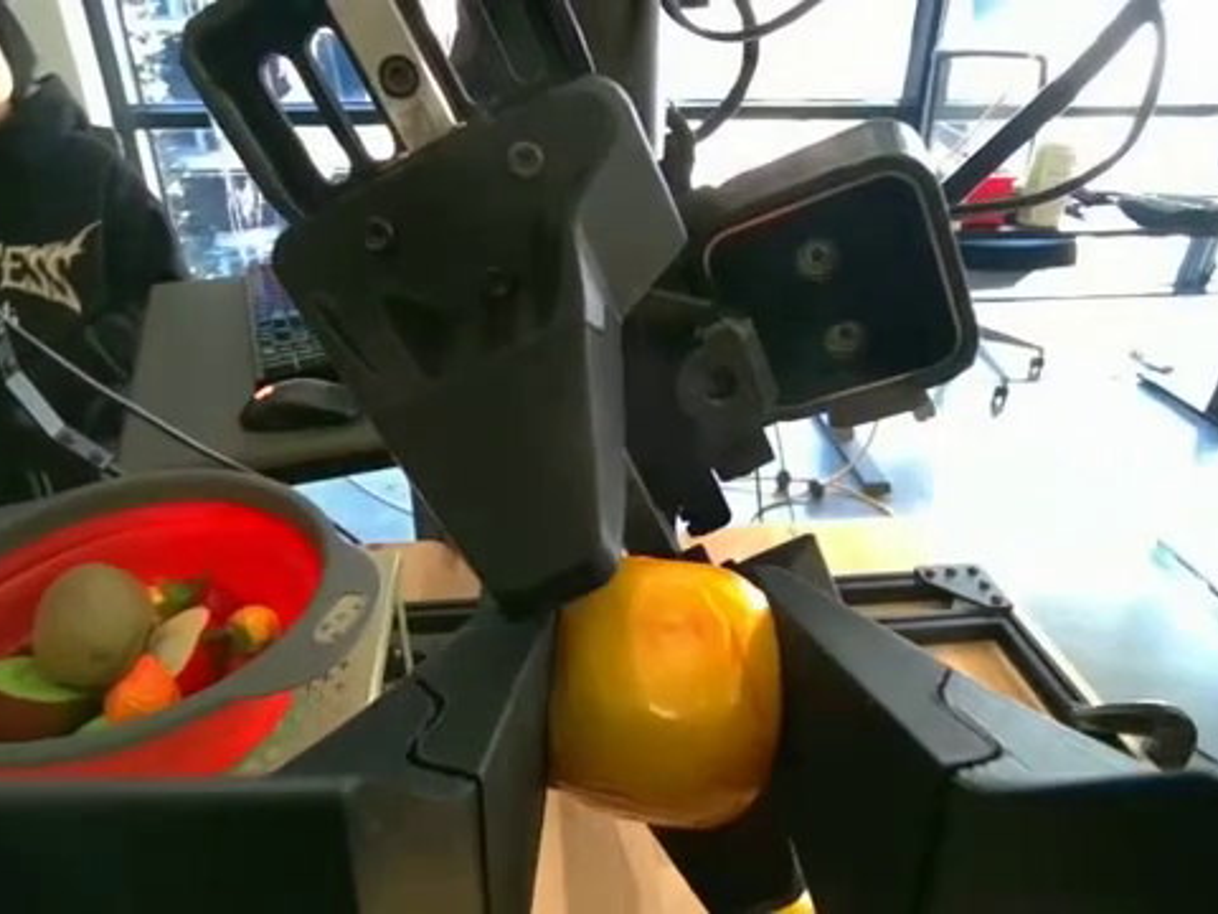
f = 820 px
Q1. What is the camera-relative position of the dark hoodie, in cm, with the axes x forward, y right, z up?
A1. [134.2, -78.4, 38.3]

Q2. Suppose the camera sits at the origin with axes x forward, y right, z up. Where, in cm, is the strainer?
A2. [36.2, -11.3, -6.7]

